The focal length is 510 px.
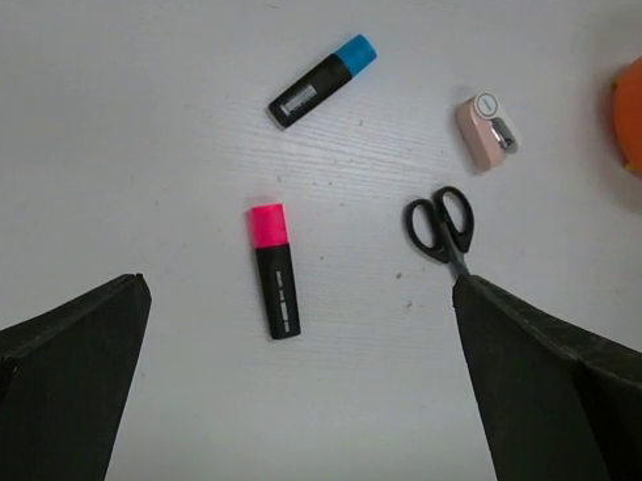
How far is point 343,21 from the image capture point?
0.443 meters

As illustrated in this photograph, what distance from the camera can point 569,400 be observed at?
0.083 meters

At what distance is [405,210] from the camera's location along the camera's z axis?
44.7 centimetres

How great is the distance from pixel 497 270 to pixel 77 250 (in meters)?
0.352

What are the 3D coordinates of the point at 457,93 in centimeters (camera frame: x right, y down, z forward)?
(12.7, -13.6, 47.2)

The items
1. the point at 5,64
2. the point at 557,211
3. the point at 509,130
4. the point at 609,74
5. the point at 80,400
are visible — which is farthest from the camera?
the point at 609,74

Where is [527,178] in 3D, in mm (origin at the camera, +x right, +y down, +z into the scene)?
(197, -59, 487)

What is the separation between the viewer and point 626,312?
1.675 ft

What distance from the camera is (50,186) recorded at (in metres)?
0.365

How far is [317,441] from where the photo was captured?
410 millimetres

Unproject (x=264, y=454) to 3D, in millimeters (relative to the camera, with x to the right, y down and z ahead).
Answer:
(-44, 164, 397)

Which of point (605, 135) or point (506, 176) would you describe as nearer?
point (506, 176)

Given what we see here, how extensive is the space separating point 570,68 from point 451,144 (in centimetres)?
16.7

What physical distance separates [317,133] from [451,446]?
0.956 ft

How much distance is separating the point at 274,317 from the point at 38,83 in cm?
24.5

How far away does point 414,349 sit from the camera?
44.0cm

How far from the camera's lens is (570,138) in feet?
1.660

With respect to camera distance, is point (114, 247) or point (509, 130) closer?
point (114, 247)

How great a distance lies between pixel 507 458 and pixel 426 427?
1.145 ft

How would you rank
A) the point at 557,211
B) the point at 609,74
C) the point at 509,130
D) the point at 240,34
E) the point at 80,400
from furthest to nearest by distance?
the point at 609,74
the point at 557,211
the point at 509,130
the point at 240,34
the point at 80,400

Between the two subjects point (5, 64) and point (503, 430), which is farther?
point (5, 64)

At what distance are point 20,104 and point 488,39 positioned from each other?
0.407 metres

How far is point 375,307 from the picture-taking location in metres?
0.432
